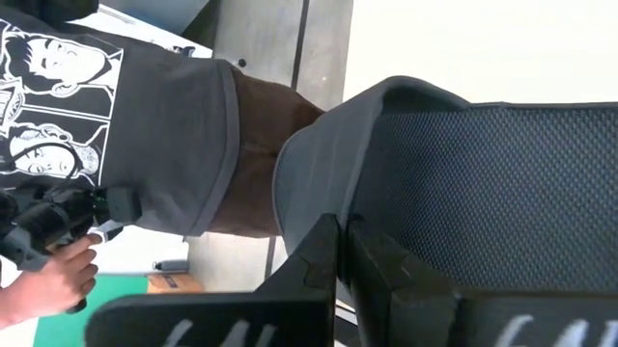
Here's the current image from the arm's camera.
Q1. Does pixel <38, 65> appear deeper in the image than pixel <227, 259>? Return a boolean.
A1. false

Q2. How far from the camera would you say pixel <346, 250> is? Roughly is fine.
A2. Around 9 centimeters.

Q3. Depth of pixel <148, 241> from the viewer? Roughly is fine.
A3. Approximately 323 centimeters.

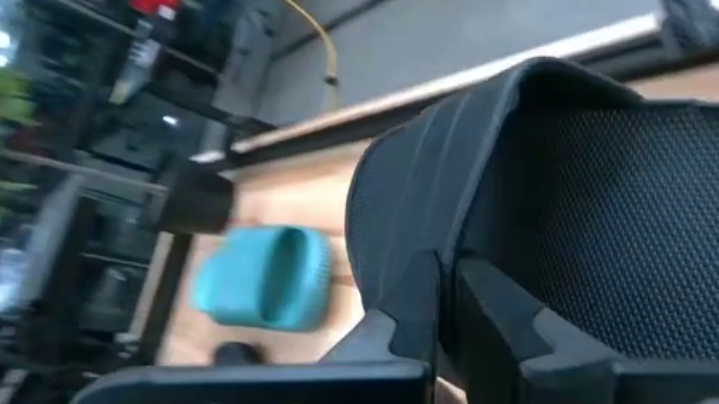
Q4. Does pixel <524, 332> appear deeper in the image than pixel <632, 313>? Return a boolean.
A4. false

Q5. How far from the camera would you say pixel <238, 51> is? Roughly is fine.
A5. Around 356 centimeters.

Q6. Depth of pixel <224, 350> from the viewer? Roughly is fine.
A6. Approximately 50 centimeters.

